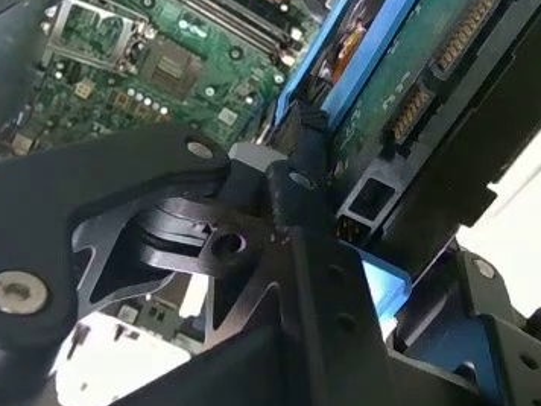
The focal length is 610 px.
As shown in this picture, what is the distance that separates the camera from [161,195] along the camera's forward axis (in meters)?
0.100

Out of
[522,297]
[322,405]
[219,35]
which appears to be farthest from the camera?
[522,297]

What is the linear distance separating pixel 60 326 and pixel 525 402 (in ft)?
0.202

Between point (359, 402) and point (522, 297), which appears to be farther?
point (522, 297)

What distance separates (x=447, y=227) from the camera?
0.395 feet

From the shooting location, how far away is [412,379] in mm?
85

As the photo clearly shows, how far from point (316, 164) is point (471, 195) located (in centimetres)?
3.4

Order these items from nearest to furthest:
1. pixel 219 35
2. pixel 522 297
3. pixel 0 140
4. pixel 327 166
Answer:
pixel 327 166 → pixel 219 35 → pixel 0 140 → pixel 522 297

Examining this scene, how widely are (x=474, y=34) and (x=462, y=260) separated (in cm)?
4.6

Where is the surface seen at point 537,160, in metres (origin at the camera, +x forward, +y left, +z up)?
(0.508, -0.233, 0.037)

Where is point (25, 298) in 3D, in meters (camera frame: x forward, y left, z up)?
(0.070, 0.027, -0.011)

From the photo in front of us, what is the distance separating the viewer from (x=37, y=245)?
7.7cm

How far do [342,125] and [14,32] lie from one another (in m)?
0.341

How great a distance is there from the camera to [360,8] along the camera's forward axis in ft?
0.550

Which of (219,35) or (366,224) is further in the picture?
(219,35)

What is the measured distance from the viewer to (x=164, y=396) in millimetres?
69

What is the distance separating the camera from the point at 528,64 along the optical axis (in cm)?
10.2

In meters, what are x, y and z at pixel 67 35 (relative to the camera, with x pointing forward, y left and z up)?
(0.475, 0.155, 0.129)

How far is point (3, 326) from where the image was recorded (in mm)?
66

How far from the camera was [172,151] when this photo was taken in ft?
0.345

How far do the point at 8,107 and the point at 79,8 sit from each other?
100 millimetres

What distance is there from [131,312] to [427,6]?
1.181 feet

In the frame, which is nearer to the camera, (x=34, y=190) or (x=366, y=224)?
(x=34, y=190)
